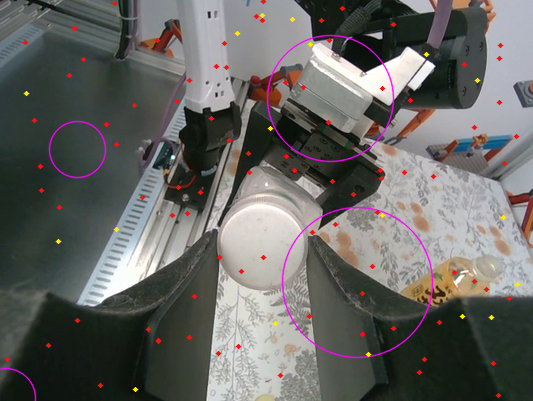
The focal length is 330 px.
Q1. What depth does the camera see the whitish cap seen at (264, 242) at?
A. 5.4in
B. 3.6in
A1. A.

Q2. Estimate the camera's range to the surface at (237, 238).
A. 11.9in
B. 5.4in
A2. B.

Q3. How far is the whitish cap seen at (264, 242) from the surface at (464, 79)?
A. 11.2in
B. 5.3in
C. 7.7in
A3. C.

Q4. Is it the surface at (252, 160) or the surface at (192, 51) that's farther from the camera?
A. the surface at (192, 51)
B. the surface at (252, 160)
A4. A.

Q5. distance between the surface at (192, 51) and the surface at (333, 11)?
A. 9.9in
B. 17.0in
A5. A.

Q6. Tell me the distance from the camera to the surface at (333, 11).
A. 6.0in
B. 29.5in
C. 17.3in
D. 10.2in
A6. D.

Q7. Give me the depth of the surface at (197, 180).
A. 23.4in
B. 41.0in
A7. A.

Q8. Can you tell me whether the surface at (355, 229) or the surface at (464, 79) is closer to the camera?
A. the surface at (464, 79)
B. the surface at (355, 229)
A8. A.

